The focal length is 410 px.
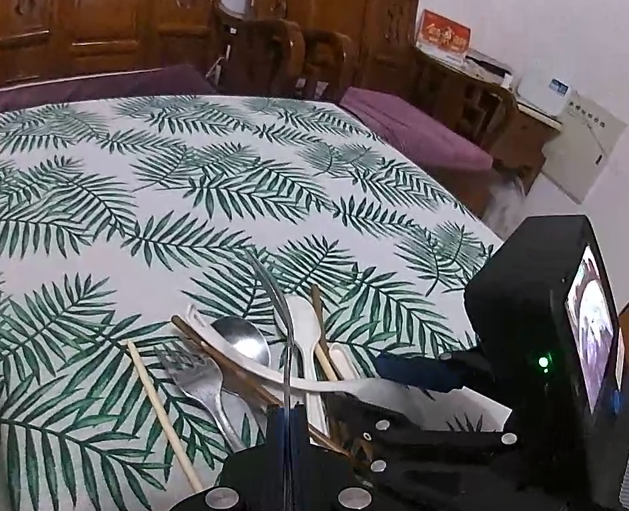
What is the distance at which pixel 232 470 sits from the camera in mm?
87

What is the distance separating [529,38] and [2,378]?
2.167 m

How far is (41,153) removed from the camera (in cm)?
39.0

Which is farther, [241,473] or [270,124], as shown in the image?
[270,124]

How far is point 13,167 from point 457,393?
1.610ft

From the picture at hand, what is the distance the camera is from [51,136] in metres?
0.422

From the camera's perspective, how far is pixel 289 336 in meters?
0.260

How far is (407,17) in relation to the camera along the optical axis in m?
1.449

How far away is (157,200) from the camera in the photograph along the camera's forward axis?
1.199ft

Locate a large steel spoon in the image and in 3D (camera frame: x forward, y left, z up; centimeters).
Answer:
[285,342], at (26.4, 1.9, -5.7)

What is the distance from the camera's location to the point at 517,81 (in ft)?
5.477

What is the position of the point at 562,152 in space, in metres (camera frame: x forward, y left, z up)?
(1.561, -1.107, 0.497)

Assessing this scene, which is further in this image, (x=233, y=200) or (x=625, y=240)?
(x=625, y=240)

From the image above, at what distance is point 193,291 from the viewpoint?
28.8 centimetres

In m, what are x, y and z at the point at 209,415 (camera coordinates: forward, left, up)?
(0.215, 0.059, -0.090)

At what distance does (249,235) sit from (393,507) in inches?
12.08

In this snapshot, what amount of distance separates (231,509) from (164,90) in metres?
1.086

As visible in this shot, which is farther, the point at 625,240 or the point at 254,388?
the point at 625,240
